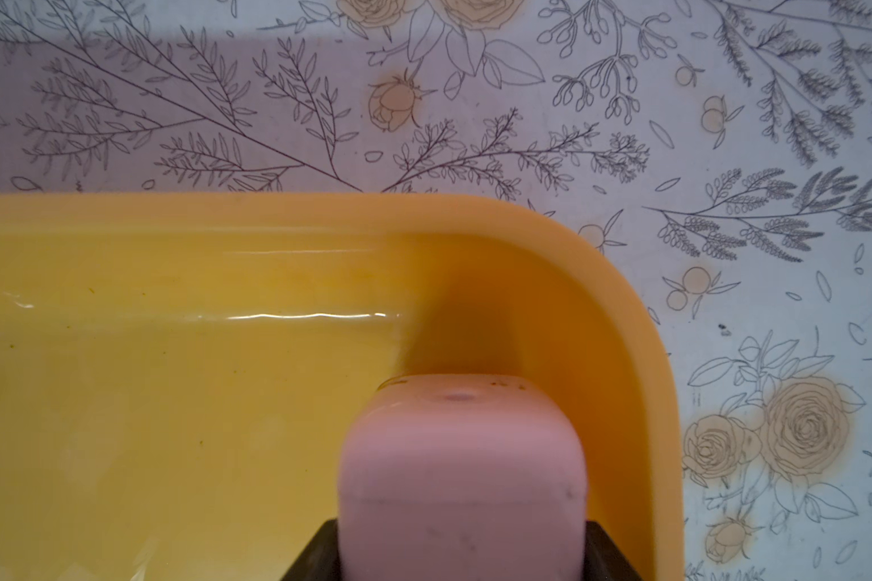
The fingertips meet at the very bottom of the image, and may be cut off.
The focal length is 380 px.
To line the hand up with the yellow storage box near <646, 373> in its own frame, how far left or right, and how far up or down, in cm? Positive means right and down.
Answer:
4, -4
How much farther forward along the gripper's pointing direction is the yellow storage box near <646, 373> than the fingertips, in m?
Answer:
0.01
